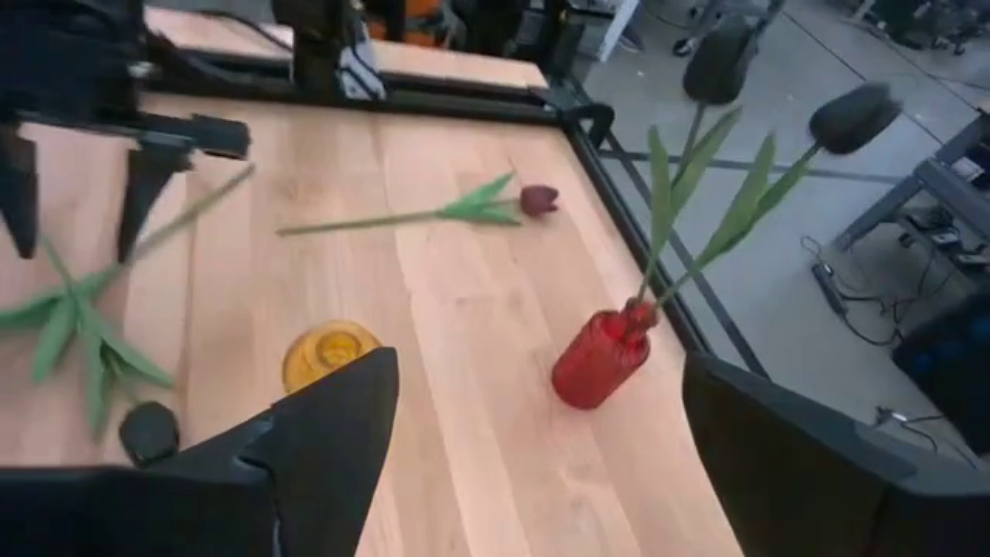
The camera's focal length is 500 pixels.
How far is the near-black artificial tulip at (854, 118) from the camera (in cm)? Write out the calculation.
Real size: about 3.1 cm
Endpoints: (840, 96), (869, 139)
Apparent size = sqrt((869 - 840)^2 + (139 - 96)^2) = 52 px
Depth = focal length * real size / apparent size = 500 * 3.1 / 52 = 29.8 cm
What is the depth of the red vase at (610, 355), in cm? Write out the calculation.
Real size: about 5.6 cm
Endpoints: (583, 328), (630, 375)
Apparent size = sqrt((630 - 583)^2 + (375 - 328)^2) = 66 px
Depth = focal length * real size / apparent size = 500 * 5.6 / 66 = 42.4 cm
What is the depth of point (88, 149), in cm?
48.9
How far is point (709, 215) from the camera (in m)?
2.335
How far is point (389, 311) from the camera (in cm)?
48.1
